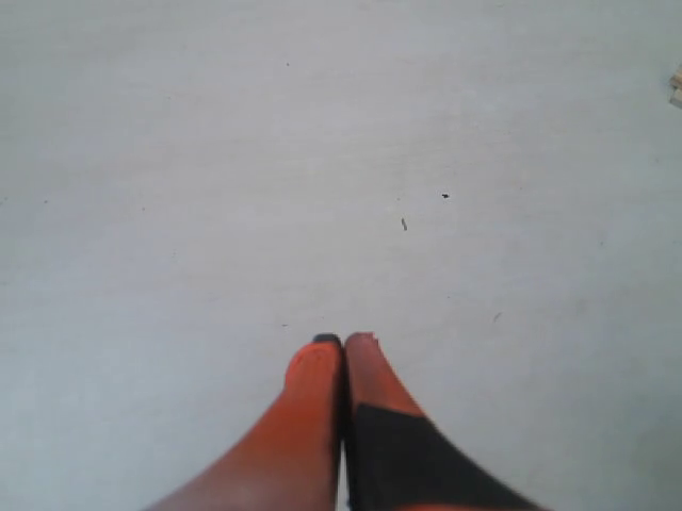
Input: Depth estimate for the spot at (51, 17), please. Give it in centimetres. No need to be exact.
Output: 42
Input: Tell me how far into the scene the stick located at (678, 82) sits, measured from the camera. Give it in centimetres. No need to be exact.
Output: 39
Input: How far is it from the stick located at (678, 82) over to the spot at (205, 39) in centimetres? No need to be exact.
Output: 36
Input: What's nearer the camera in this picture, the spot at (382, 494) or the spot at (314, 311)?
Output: spot at (382, 494)
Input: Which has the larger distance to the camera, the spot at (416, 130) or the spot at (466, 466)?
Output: spot at (416, 130)
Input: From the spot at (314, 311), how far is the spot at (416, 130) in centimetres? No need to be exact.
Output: 15
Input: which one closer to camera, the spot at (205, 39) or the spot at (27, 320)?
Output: spot at (27, 320)
